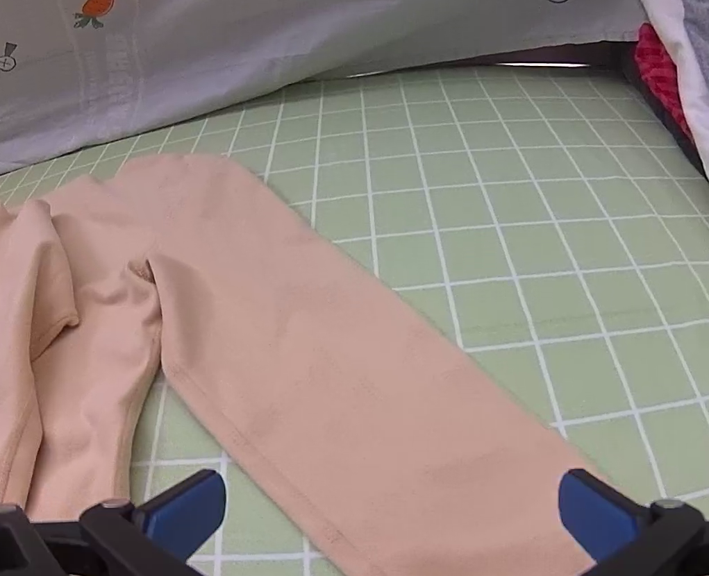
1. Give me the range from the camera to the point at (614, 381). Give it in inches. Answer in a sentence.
The depth of the point at (614, 381) is 8.8 inches.
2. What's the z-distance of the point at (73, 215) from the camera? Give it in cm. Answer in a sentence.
The z-distance from the camera to the point at (73, 215) is 39.2 centimeters.
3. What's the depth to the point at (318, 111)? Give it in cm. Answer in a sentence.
Looking through the camera, the point at (318, 111) is about 46.7 centimeters away.
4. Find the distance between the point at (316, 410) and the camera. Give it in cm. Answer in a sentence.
From where the picture was taken, the point at (316, 410) is about 23.7 centimeters away.
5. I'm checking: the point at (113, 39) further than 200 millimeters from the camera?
yes
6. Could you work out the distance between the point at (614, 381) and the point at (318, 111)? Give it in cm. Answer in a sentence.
The direct distance between the point at (614, 381) and the point at (318, 111) works out to 35.9 centimeters.
